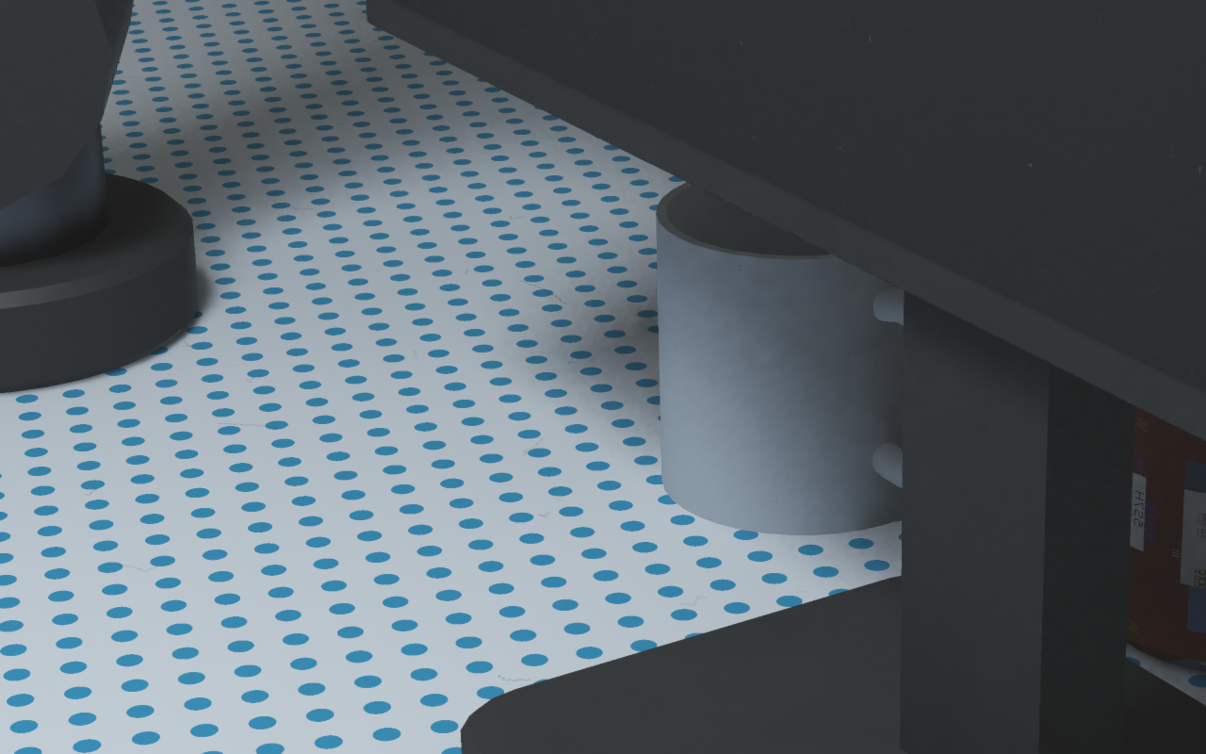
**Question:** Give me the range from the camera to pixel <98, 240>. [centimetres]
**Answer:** Approximately 109.1 cm.

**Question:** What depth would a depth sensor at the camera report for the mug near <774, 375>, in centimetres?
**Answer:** The mug near <774, 375> sits about 92.3 cm away.

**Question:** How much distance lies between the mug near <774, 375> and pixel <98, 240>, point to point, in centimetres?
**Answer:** 28.1 cm

